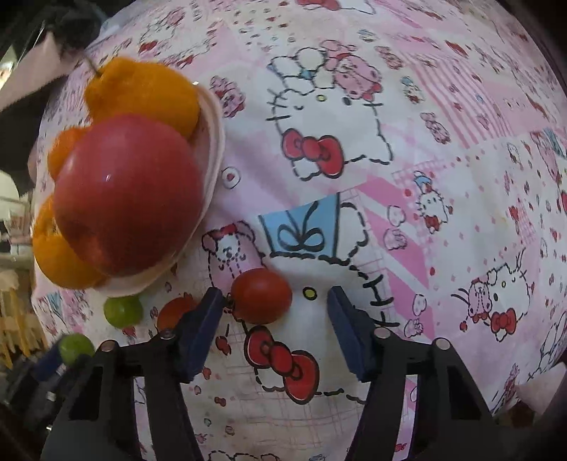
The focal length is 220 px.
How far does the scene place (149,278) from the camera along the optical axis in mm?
121

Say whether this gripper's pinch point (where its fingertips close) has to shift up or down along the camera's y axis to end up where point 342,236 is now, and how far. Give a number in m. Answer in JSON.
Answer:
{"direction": "up", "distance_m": 0.036}

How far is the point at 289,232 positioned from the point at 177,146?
0.263 feet

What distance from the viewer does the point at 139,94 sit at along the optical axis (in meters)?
0.090

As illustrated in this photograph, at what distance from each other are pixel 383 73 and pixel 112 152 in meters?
0.190

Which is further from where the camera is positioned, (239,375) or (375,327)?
(239,375)

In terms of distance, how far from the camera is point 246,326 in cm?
13.0

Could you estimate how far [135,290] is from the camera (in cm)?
12.3

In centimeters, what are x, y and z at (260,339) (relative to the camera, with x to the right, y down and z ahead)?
(-0.9, 6.5, 12.7)

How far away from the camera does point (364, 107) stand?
129 millimetres

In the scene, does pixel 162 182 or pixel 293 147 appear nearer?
pixel 162 182

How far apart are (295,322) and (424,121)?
166mm

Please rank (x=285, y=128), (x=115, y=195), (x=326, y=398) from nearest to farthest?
1. (x=115, y=195)
2. (x=326, y=398)
3. (x=285, y=128)

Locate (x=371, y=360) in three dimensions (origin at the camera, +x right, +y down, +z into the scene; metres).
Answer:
(0.035, 0.045, 0.064)

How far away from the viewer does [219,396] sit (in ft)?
0.411

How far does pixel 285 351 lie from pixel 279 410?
0.047 metres

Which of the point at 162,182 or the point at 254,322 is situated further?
the point at 254,322

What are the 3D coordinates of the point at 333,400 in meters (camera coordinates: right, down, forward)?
(0.038, 0.105, 0.107)

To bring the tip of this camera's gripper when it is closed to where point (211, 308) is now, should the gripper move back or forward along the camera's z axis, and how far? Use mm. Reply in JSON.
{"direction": "back", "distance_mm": 32}

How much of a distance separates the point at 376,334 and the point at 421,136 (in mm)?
132

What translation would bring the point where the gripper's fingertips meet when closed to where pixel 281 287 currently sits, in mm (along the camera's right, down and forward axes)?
(3, -9, -15)

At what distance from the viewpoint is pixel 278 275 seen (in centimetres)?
11.8

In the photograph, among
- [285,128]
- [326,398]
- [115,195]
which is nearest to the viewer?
[115,195]

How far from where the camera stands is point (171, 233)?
90 millimetres

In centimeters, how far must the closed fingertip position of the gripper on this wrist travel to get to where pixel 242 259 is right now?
3.1

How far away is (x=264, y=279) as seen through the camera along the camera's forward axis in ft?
0.374
